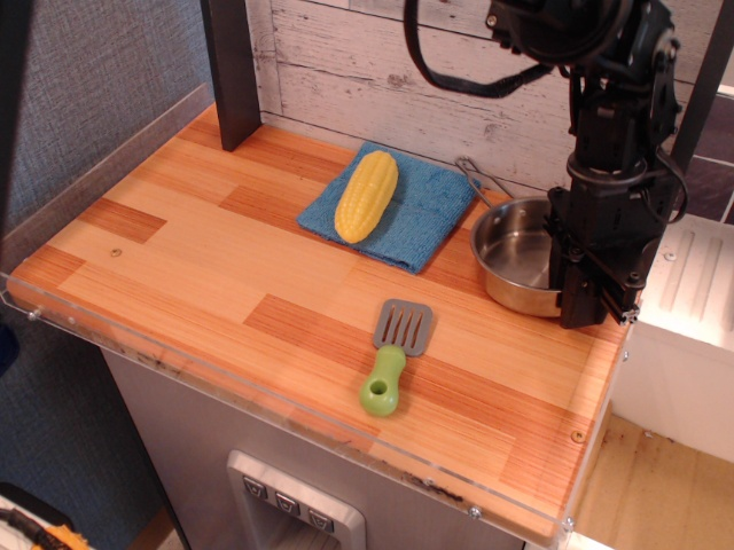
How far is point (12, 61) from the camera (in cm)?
12.8
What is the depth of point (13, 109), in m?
0.132
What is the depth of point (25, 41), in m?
0.128
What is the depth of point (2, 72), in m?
0.127
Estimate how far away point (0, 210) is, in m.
0.140
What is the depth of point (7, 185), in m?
0.139
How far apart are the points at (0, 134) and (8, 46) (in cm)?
1.7
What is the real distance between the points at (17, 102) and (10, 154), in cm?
1.0
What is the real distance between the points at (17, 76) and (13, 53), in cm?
0.4
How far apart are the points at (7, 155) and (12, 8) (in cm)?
2.8
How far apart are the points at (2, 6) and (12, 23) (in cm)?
0.3
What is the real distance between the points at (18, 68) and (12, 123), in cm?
1.1
